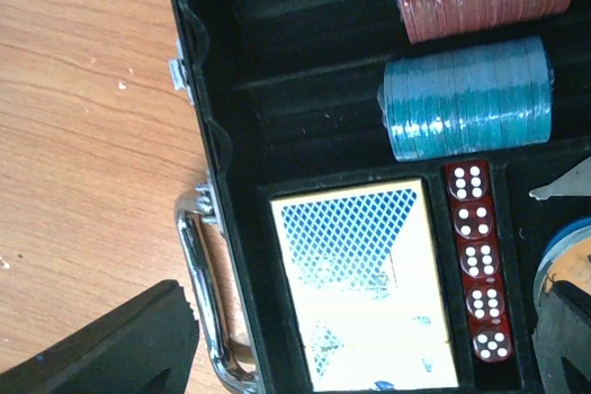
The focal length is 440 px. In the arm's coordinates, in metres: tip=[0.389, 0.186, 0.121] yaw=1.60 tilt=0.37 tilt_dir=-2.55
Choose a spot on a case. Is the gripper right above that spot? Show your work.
Case: at (292, 29)
Going straight down, the gripper lands at: (406, 205)
Error right in the picture ≈ -0.052 m
Error up in the picture ≈ 0.071 m
Picture right, in the arm's axes = (cos(yaw), sin(yaw)) = (cos(1.60), sin(1.60)) = (-0.029, 1.000)
Picture up, in the arm's axes = (-sin(yaw), cos(yaw)) = (-1.000, -0.029)
Move = error right × picture right + error up × picture up = -0.052 × (-0.029, 1.000) + 0.071 × (-1.000, -0.029) = (-0.069, -0.054) m
New position = tip + move = (0.389, 0.186) + (-0.069, -0.054) = (0.320, 0.132) m
Distance to move = √((-0.069)² + (-0.054)²) = 0.088 m
Lined up (within 0.02 m)? 0.088 ≥ 0.02, so no
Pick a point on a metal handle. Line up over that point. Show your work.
Metal handle: at (243, 388)
Going straight down, the gripper lands at: (406, 205)
Error right in the picture ≈ -0.078 m
Error up in the picture ≈ -0.098 m
Picture right, in the arm's axes = (cos(yaw), sin(yaw)) = (cos(1.60), sin(1.60)) = (-0.029, 1.000)
Picture up, in the arm's axes = (-sin(yaw), cos(yaw)) = (-1.000, -0.029)
Move = error right × picture right + error up × picture up = -0.078 × (-0.029, 1.000) + (-0.098) × (-1.000, -0.029) = (0.100, -0.075) m
New position = tip + move = (0.389, 0.186) + (0.100, -0.075) = (0.489, 0.111) m
Distance to move = √(0.100² + (-0.075)²) = 0.125 m
Lined up already (within 0.02 m)? 0.125 ≥ 0.02, so no
